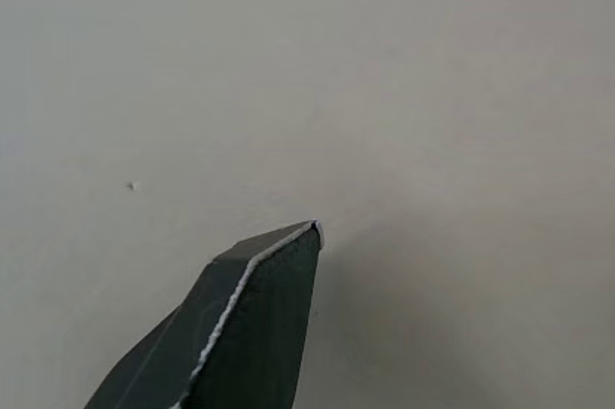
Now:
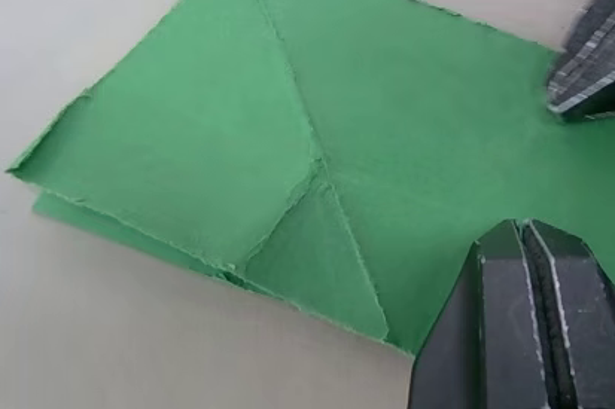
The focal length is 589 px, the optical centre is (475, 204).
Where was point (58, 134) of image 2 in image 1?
out of view
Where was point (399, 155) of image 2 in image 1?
out of view
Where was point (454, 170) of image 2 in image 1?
out of view
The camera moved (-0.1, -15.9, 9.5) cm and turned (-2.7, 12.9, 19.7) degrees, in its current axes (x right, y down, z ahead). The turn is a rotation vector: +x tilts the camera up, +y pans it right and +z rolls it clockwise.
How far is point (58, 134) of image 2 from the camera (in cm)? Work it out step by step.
Same point in image 1: out of view, so can't triangulate
Estimated depth ≈ 10.8 cm
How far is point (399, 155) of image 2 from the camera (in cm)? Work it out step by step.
Same point in image 1: out of view, so can't triangulate
Estimated depth ≈ 11.0 cm
